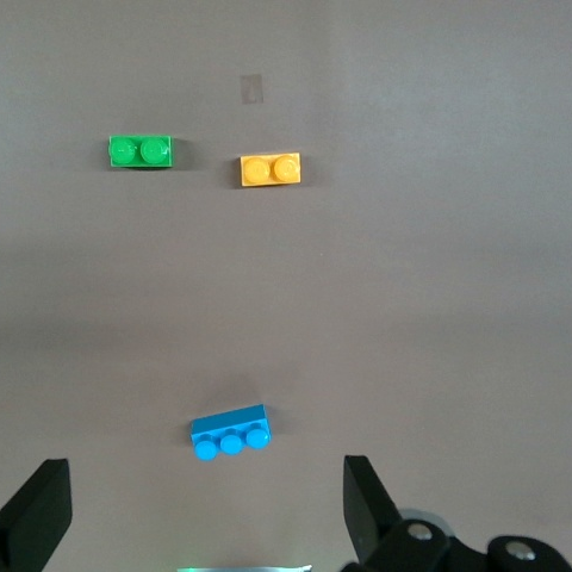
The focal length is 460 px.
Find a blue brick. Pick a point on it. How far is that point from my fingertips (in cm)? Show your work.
Where the fingertips would meet: at (209, 465), depth ≈ 16.4 cm
Blue brick: at (230, 433), depth ≈ 56.1 cm
Ahead = object depth - fingertip depth = 56.1 - 16.4 = 39.7 cm
Right of the fingertips ≈ 0.1 cm
Down from the fingertips ≈ 11.0 cm
Distance = sqrt(ahead^2 + right^2 + down^2) = sqrt(39.7^2 + 0.1^2 + 11.0^2) = 41.2 cm
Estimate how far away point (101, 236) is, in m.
0.537
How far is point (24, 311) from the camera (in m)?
0.554
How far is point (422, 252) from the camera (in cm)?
55.9
